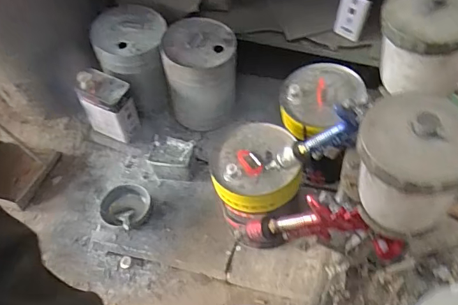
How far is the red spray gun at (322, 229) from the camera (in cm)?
58.2
